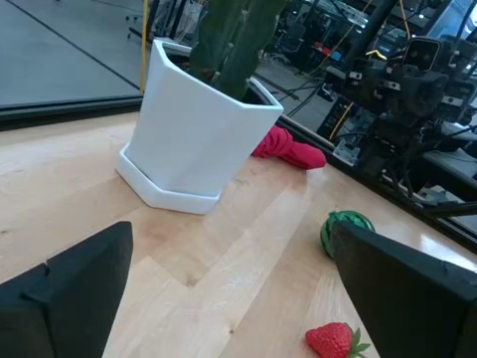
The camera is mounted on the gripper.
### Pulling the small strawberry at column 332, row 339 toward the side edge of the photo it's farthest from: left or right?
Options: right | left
left

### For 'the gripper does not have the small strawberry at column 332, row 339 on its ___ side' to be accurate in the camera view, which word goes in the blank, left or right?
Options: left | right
left

